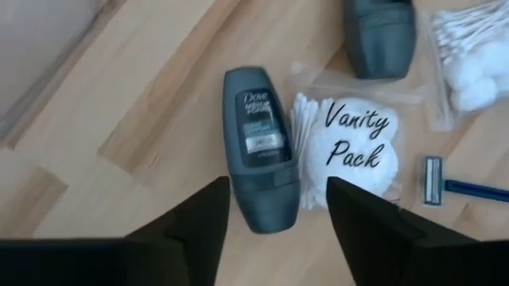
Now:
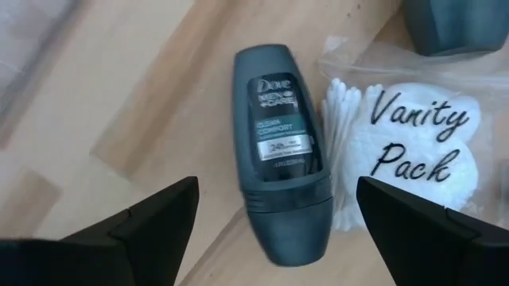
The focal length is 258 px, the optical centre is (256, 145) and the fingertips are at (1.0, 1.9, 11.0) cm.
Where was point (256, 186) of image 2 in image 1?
[243, 171]
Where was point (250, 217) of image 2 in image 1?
[236, 195]
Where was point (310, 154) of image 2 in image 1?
[283, 148]
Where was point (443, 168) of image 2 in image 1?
[374, 157]
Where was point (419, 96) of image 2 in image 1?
[358, 107]
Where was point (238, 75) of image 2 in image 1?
[228, 89]
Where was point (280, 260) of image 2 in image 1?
[260, 229]
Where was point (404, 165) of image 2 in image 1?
[349, 156]
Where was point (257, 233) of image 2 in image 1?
[242, 207]
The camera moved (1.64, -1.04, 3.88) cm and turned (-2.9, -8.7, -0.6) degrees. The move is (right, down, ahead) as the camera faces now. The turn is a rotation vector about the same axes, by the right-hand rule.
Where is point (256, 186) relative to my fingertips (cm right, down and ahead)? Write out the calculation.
Match in image 1: (243, 171)
Lens distortion: small
Corrected for the turn = (243, 171) rotated by (2.9, 8.7, 0.6) degrees = (282, 158)
Shift in y = 158 - 186 = -28 px
Pixels from centre = 158 - 145 = 13 px
Depth = (focal length * move down - pixels from centre * move ahead) / shift = (258 * (-1.04) - 13 * 3.88) / (-28) = (-268.32 - 50.44) / (-28) = -318.76 / (-28) = 11.4 cm
Right of the camera = (x - centre x) * depth / focal length = (256 - 256) * 11.4 / 258 = 0.0 cm
Down from the camera = (y - centre y) * depth / focal length = (186 - 145) * 11.4 / 258 = 1.8 cm
Offset = (right, down, depth) - fingertips = (0.0, 1.8, 11.4) - (1.0, 1.9, 11.0) = (-1.0, -0.1, 0.4) cm
Is that point where the fingertips would close? yes
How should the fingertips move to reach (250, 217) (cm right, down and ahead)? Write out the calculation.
Match in image 1: (236, 195)
Lens distortion: small
Corrected for the turn = (236, 195) rotated by (2.9, 8.7, 0.6) degrees = (275, 182)
Shift in y = 182 - 217 = -35 px
Pixels from centre = 182 - 145 = 37 px
Depth = (focal length * move down - pixels from centre * move ahead) / shift = (258 * (-1.04) - 37 * 3.88) / (-35) = (-268.32 - 143.56) / (-35) = -411.88 / (-35) = 11.8 cm
Right of the camera = (x - centre x) * depth / focal length = (250 - 256) * 11.8 / 258 = -0.3 cm
Down from the camera = (y - centre y) * depth / focal length = (217 - 145) * 11.8 / 258 = 3.3 cm
Offset = (right, down, depth) - fingertips = (-0.3, 3.3, 11.8) - (1.0, 1.9, 11.0) = (-1.3, 1.4, 0.8) cm
Is that point where the fingertips would close? maybe
